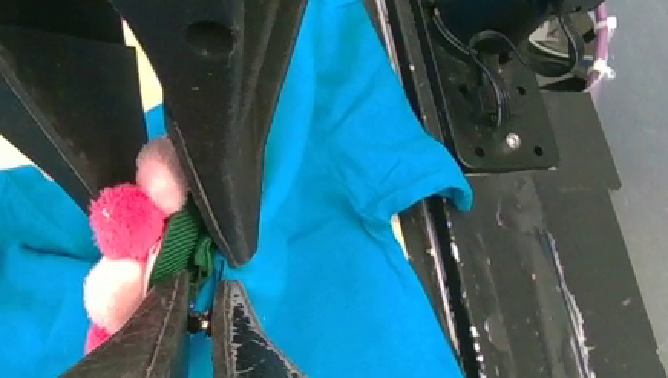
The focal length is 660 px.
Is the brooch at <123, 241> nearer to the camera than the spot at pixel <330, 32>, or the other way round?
the brooch at <123, 241>
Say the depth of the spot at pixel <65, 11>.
11.3 cm
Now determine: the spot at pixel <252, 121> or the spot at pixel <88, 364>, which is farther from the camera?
the spot at pixel <252, 121>
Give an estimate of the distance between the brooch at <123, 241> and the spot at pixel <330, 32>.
28.4 cm
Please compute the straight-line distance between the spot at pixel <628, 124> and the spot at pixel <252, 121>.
37.7 cm
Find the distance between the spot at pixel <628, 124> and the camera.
45.5 cm
